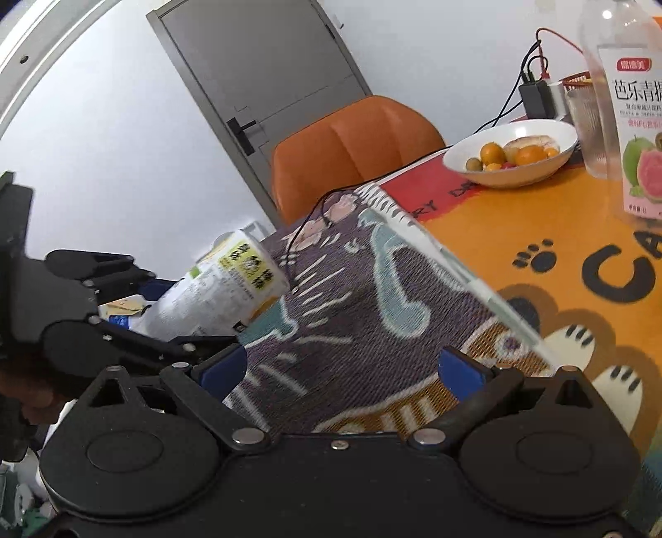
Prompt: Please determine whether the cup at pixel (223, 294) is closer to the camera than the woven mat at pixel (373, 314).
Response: Yes

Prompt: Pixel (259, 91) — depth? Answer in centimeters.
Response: 140.6 cm

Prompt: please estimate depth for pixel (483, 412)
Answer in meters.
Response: 0.064 m

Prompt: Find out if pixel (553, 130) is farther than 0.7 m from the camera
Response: No

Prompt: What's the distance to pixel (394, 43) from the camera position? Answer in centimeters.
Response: 96.7 cm

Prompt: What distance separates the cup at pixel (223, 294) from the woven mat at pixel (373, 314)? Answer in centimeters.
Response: 12.6 cm

